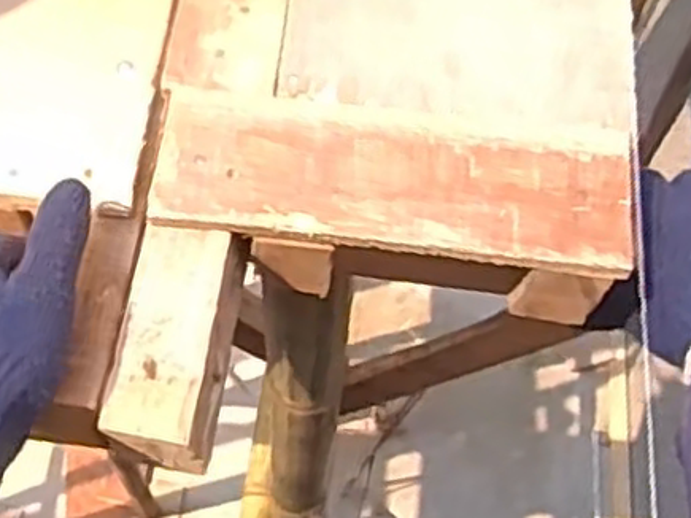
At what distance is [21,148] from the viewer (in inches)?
20.85

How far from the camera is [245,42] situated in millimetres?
576

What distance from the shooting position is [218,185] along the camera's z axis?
0.527 m

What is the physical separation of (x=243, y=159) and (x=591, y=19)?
23.0 cm

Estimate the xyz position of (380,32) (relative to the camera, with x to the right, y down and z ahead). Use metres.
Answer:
(0.021, -0.134, 0.585)

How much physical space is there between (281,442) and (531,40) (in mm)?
567

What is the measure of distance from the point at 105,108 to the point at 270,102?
0.092m

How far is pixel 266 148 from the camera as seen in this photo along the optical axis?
53.7 centimetres

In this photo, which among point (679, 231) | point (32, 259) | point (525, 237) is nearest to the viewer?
point (32, 259)

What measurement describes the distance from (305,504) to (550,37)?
80.5 centimetres

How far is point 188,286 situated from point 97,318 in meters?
0.049

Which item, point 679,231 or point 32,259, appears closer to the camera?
point 32,259

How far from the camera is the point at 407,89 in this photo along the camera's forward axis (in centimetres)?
56.6

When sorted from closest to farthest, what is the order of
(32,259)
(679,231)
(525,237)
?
1. (32,259)
2. (525,237)
3. (679,231)

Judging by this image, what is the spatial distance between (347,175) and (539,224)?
0.106 m

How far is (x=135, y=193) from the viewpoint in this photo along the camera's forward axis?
20.54 inches

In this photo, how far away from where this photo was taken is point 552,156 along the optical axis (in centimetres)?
54.8

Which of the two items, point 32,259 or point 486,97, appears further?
point 486,97

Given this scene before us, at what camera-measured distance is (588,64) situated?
0.578m

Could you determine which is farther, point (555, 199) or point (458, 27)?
point (458, 27)

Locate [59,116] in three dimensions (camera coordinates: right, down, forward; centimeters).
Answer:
(-15.9, -7.9, 54.3)

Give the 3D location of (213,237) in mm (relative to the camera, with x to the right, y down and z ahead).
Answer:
(-70, -11, 524)

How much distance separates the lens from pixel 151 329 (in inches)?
19.71
